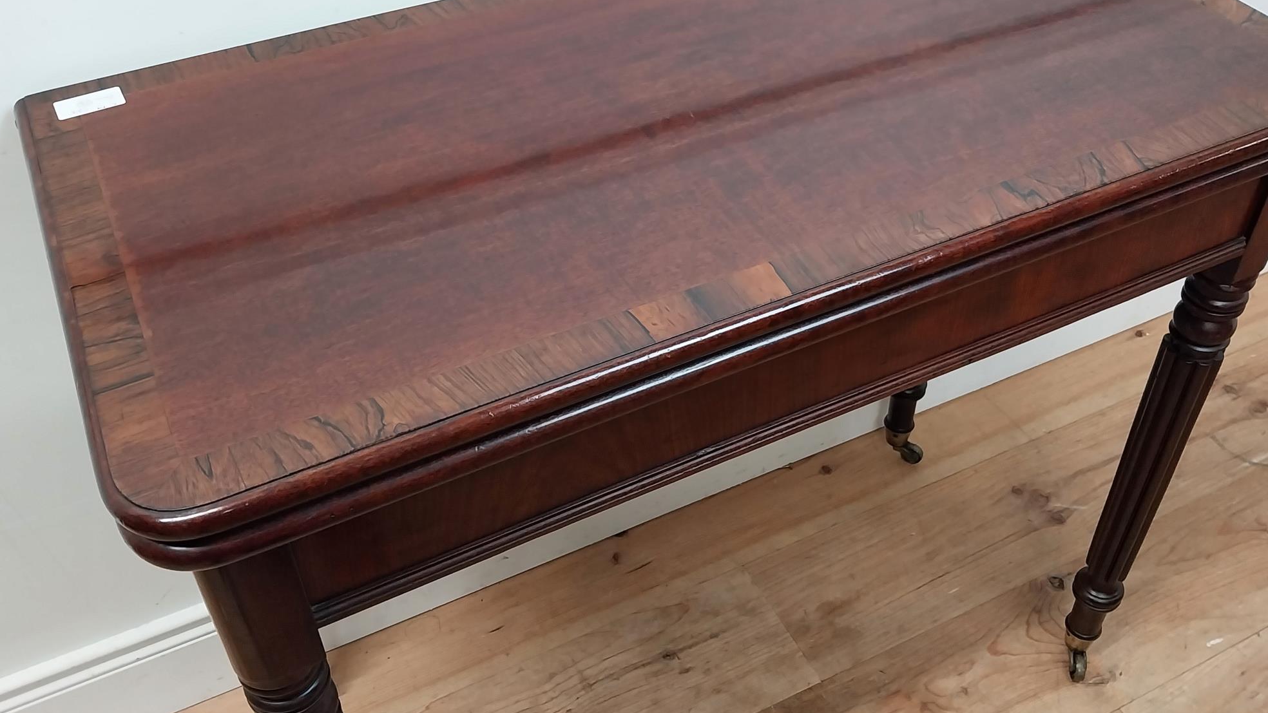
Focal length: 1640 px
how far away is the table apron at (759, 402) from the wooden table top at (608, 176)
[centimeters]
The 3D distance between the wooden table top at (608, 176) and the table apron at (759, 402) comes to 18.8 centimeters.
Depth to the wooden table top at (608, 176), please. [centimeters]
From where the picture was taken, the wooden table top at (608, 176) is about 113.1 centimeters away.
